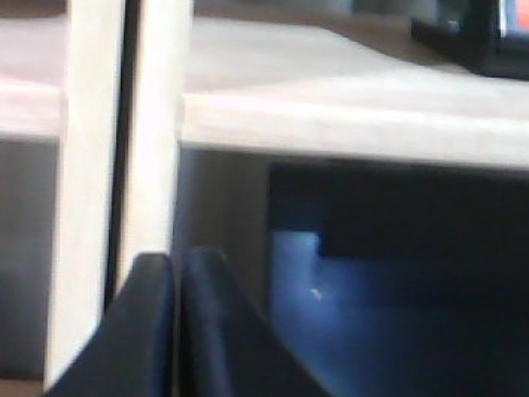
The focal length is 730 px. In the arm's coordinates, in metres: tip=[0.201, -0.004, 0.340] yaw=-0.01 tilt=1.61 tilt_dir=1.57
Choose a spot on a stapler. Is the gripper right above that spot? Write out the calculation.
Stapler: pixel (502, 26)
Where the gripper would land: (175, 298)
Error right in the image ≈ 0.159 m
Error up in the image ≈ 0.235 m
Image right, in the arm's axes = (cos(yaw), sin(yaw)) = (cos(-0.01), sin(-0.01)) = (1.000, -0.010)
Image up, in the arm's axes = (-sin(yaw), cos(yaw)) = (0.010, 1.000)
Move = error right × image right + error up × image up = 0.159 × (1.000, -0.010) + 0.235 × (0.010, 1.000) = (0.161, 0.233) m
New position = tip + move = (0.201, -0.004) + (0.161, 0.233) = (0.362, 0.229) m
Distance to move = √(0.161² + 0.233²) = 0.283 m
Lined up (within 0.02 m)? 0.283 ≥ 0.02, so no
